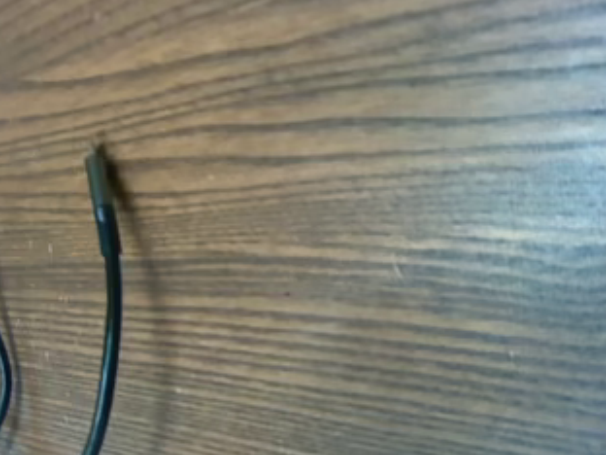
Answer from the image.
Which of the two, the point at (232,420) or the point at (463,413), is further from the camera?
The point at (232,420).
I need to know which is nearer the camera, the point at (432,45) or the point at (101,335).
The point at (432,45).
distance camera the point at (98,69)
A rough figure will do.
222 mm.
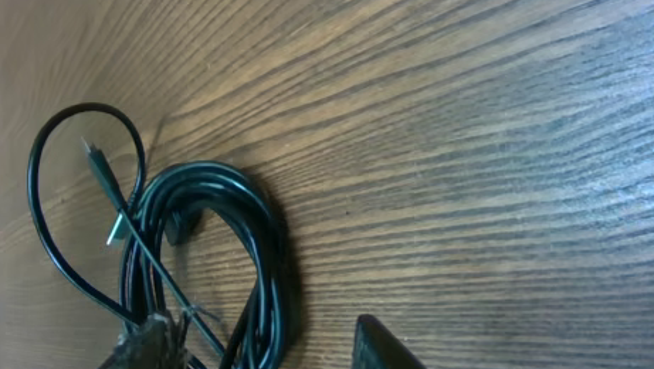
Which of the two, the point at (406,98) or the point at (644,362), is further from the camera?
The point at (406,98).
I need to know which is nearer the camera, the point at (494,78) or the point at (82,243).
The point at (494,78).
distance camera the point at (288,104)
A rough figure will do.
209 mm.
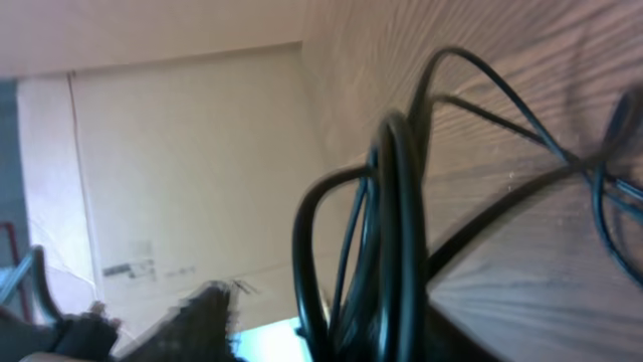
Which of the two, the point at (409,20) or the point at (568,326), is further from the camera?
The point at (409,20).
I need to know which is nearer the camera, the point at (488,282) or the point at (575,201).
The point at (575,201).
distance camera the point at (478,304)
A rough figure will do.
335 mm.
